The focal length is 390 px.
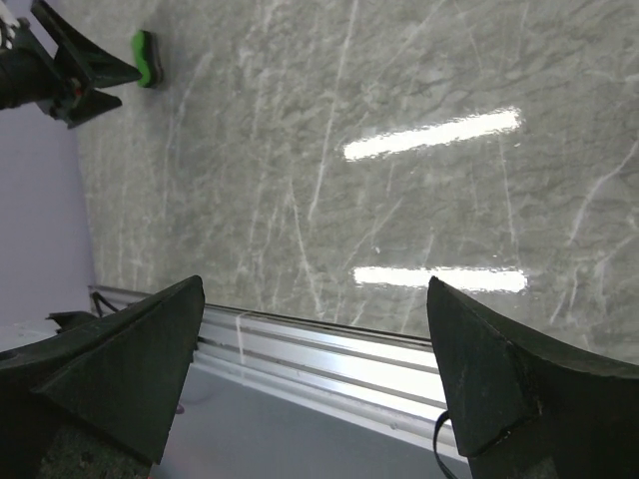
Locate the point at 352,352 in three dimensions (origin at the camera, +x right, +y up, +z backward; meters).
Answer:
(0.025, -0.112, -0.380)

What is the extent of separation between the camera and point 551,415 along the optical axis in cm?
6.8

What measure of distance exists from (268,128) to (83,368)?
367mm

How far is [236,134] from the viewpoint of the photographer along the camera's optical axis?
454 millimetres

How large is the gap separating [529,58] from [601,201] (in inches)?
4.06

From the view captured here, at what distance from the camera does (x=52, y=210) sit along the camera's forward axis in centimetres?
75.9

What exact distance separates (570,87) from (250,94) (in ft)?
1.015

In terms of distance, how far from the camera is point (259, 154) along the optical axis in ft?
1.418

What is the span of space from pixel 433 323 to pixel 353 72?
27.1cm

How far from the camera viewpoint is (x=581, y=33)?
235mm

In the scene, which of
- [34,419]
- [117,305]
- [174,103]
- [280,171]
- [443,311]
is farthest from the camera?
[117,305]

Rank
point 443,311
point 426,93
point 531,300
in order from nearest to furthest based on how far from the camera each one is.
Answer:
point 443,311, point 531,300, point 426,93

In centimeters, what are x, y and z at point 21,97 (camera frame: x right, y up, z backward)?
(-33.5, 15.4, -42.4)

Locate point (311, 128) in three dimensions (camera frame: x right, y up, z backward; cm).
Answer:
(-1.6, 10.6, -38.0)

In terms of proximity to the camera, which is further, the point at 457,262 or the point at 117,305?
the point at 117,305

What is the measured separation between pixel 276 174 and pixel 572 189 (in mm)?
275

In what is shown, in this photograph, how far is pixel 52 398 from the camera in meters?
0.073

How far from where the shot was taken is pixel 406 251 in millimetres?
330

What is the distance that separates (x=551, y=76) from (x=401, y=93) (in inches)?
4.26

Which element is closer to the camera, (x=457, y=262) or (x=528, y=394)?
(x=528, y=394)

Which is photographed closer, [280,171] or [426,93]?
[426,93]

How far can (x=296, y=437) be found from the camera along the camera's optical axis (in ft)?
1.474

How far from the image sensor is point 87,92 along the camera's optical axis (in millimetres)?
446
